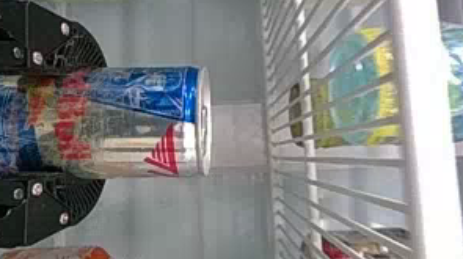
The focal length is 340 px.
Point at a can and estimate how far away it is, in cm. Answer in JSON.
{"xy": [107, 123], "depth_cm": 14.8}
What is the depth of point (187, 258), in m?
0.44
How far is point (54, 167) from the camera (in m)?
0.15
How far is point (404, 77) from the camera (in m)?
0.12
